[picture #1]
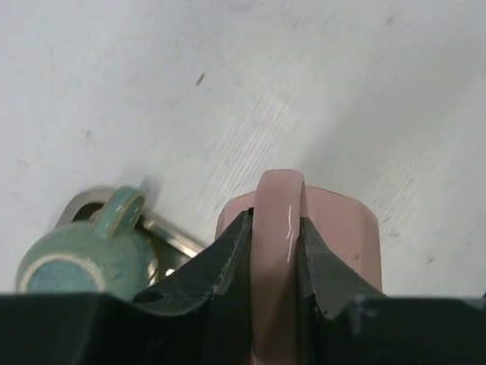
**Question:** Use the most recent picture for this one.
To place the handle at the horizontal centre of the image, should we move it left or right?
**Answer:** right

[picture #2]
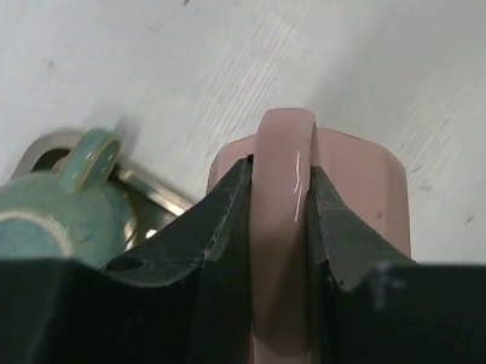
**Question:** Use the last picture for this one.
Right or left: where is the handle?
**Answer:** left

